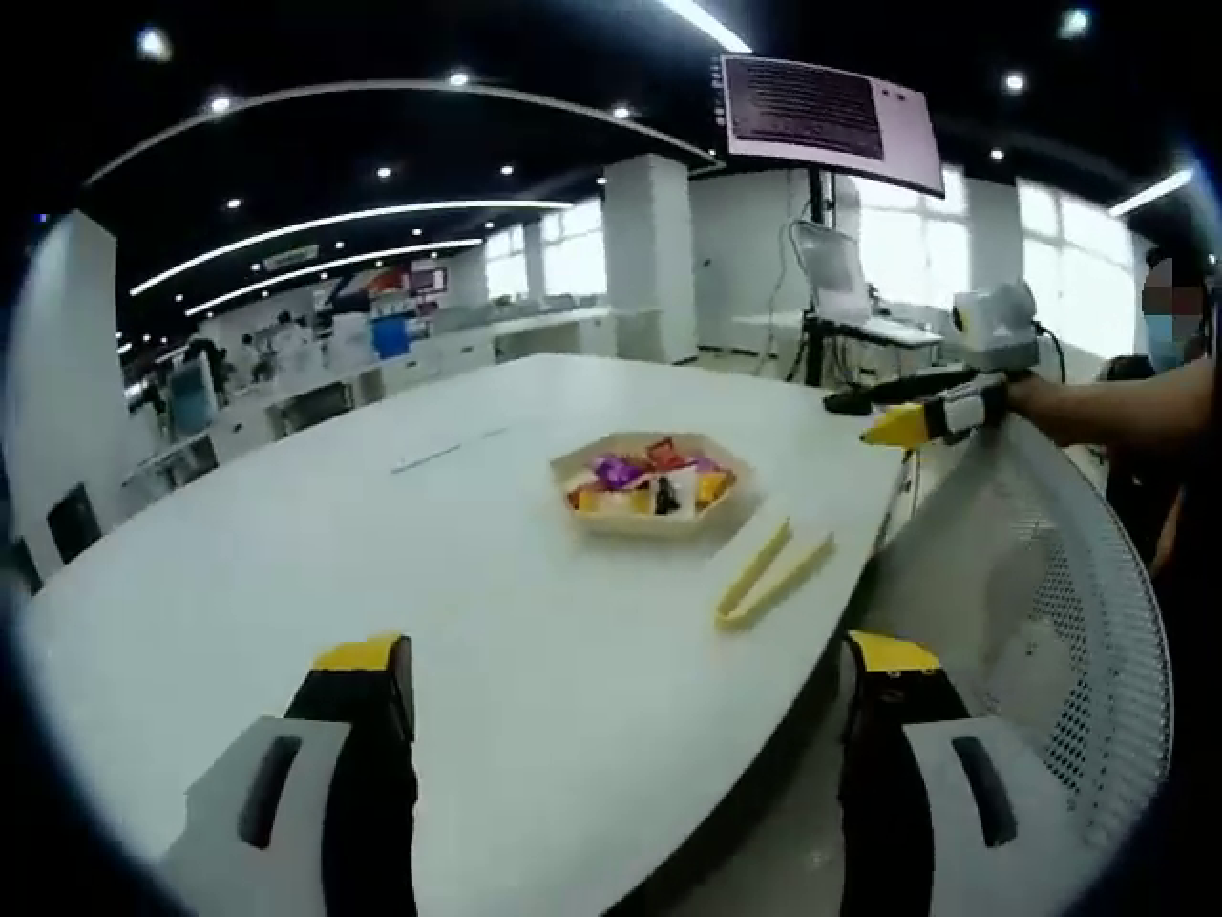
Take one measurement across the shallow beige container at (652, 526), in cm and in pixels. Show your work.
Actual span ≈ 20.6 cm
Edges: (556, 485), (749, 485)
Apparent span = 749 − 556 = 193 px
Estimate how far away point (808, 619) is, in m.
0.248
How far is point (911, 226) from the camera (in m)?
2.912
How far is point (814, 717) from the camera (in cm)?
18.9
